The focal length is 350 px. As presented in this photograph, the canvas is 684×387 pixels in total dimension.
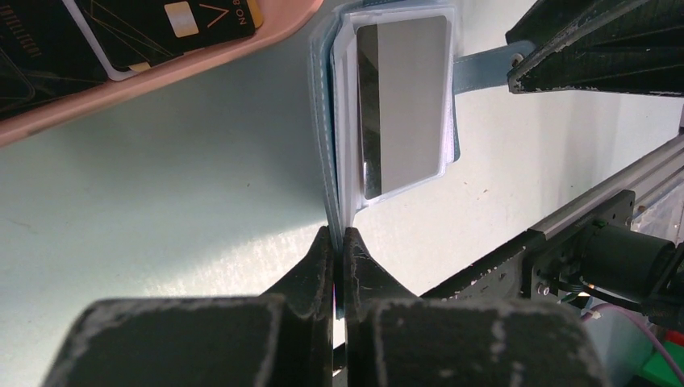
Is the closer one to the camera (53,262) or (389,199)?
(53,262)

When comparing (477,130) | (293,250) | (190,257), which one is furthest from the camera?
(477,130)

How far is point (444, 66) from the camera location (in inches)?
7.04

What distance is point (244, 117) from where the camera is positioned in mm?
152

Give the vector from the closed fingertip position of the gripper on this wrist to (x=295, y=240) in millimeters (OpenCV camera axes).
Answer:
(-23, 6, 30)

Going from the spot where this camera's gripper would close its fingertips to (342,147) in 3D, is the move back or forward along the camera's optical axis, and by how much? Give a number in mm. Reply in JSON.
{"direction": "back", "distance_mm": 25}

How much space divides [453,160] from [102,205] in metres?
0.192

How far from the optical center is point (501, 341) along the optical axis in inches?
1.23

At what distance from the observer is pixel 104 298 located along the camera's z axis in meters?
0.143

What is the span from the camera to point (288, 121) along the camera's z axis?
16.3cm

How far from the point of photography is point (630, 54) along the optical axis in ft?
0.484

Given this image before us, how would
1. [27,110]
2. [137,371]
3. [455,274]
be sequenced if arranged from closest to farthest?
[137,371], [27,110], [455,274]

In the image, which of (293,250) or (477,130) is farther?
(477,130)

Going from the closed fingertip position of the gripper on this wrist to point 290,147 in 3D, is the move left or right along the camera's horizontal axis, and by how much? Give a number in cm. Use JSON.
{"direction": "left", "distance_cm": 2.4}

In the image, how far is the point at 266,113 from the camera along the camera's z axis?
157 mm

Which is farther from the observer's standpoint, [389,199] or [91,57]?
[389,199]

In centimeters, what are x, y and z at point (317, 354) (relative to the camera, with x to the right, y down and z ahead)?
(-0.4, 2.5, 5.4)

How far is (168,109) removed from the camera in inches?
5.34

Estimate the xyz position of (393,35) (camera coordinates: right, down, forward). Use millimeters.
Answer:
(22, -73, 156)

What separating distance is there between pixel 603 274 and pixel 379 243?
0.247 metres

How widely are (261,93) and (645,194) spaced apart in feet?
1.609

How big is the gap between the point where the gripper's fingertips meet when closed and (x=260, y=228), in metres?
0.043

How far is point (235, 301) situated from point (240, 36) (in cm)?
12.9

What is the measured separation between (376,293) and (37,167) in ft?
0.407

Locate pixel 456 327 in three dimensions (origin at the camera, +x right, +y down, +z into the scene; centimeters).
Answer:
(1.1, 1.2, 3.2)

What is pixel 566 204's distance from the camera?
0.328m

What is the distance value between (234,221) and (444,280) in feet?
0.538
